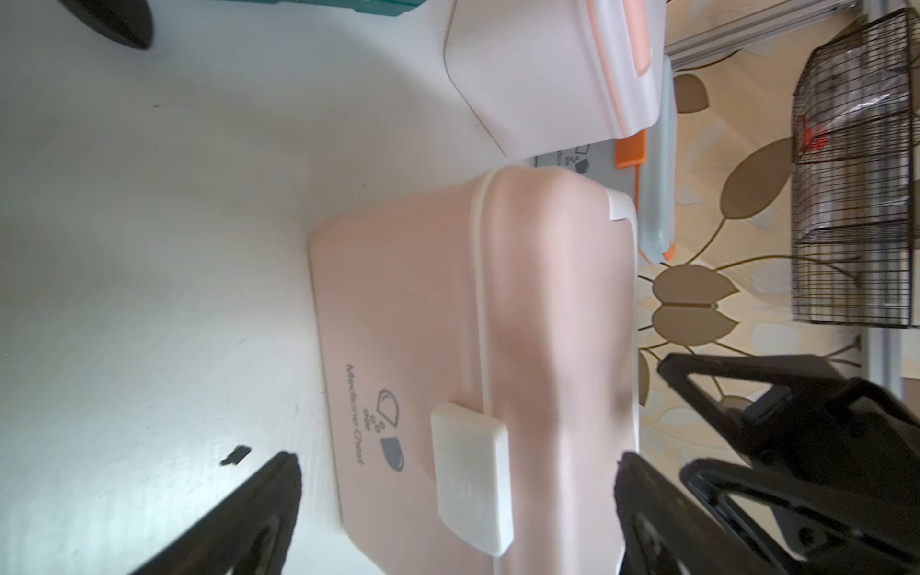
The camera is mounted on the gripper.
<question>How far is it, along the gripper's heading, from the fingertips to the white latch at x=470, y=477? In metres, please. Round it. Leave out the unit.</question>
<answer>0.02</answer>
